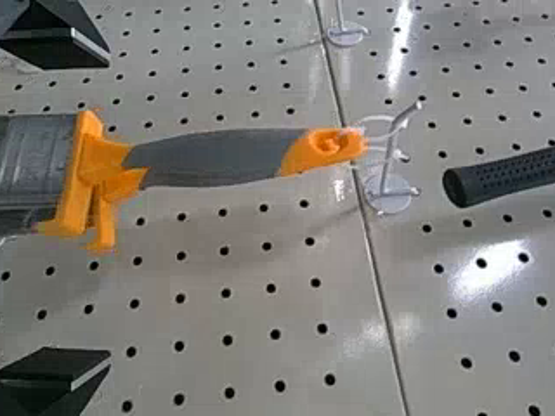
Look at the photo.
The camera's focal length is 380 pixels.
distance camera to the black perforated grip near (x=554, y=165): 8.1 inches
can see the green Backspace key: no
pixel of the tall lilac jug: not found
